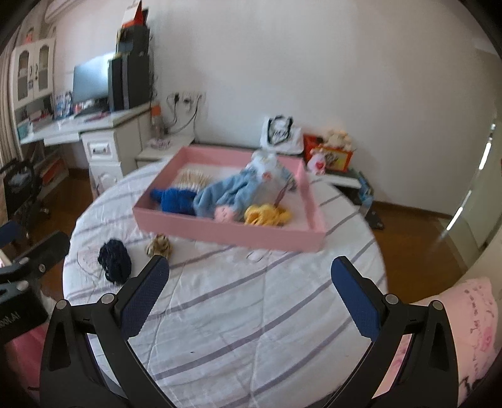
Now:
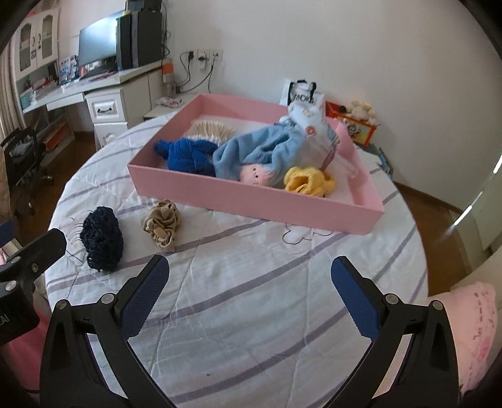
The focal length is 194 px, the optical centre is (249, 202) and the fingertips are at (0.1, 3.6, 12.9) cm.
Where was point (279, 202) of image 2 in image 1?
[242, 233]
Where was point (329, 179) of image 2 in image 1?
[284, 211]
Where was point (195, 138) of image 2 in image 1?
[180, 186]
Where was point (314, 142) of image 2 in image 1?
[269, 184]
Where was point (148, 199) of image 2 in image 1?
[147, 233]
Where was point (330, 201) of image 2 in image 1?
[277, 228]
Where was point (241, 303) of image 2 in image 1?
[215, 302]
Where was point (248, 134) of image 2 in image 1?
[219, 182]
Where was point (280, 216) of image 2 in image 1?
[245, 242]
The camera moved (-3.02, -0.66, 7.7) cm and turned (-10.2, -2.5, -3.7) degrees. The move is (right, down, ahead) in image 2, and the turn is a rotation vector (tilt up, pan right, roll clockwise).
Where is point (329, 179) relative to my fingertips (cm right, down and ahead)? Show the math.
Same point in image 1: (284, 211)
Lens distortion: too large to triangulate
Depth ≈ 23.0 cm
Right of the camera ≈ 10.2 cm
Down from the camera ≈ -3.0 cm
Offset = (right, down, depth) − fingertips = (10.2, -3.0, 23.0) − (0.1, 3.6, 12.9) = (10.1, -6.6, 10.1) cm
Between the fingers? no
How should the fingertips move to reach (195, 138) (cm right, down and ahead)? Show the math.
Same point in image 1: (180, 186)
Lens distortion: small
Corrected for the turn = (180, 186) rotated by (10.2, 2.5, 3.7) degrees = (190, 147)
Parallax in y = 147 − 138 = 9 px, too small to triangulate
Depth ≈ 24.8 cm
Right of the camera ≈ -7.4 cm
Down from the camera ≈ -8.8 cm
Offset = (right, down, depth) − fingertips = (-7.4, -8.8, 24.8) − (0.1, 3.6, 12.9) = (-7.5, -12.4, 11.9) cm
Between the fingers? no
